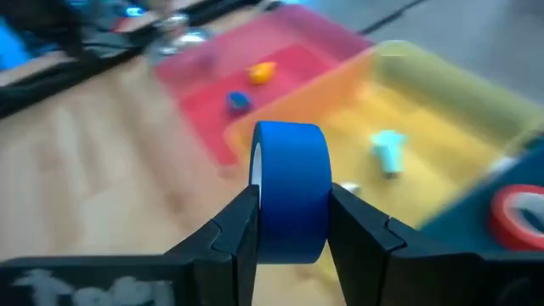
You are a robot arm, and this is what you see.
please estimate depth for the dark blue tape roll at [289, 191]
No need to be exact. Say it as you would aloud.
ten centimetres

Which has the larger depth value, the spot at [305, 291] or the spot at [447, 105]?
the spot at [447, 105]

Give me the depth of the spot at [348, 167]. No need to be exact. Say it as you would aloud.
thirty-two centimetres

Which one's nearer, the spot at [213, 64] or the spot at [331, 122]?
the spot at [331, 122]

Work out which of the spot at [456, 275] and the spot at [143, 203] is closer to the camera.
the spot at [456, 275]

